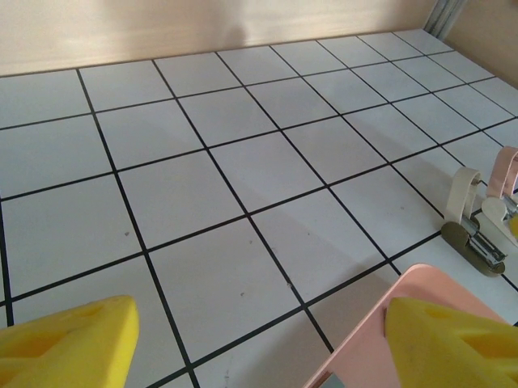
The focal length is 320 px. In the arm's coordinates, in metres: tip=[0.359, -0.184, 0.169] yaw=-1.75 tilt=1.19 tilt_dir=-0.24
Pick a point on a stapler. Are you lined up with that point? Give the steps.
Stapler: pixel (479, 243)
Spot straight below the gripper: below the image
Offset right in the image ≈ 0.237 m
Offset up in the image ≈ 0.134 m
Image right, in the arm's axes = (cos(yaw), sin(yaw)) = (cos(-1.75), sin(-1.75)) = (-0.178, -0.984)
Image up, in the arm's axes = (-sin(yaw), cos(yaw)) = (0.984, -0.178)
Move = offset right × image right + offset up × image up = 0.237 × (-0.178, -0.984) + 0.134 × (0.984, -0.178) = (0.090, -0.257) m
New position = tip + move = (0.359, -0.184) + (0.090, -0.257) = (0.449, -0.441) m
Length of the move = √(0.090² + (-0.257)²) = 0.272 m
Lined up (within 0.02 m)? 0.272 ≥ 0.02, so no
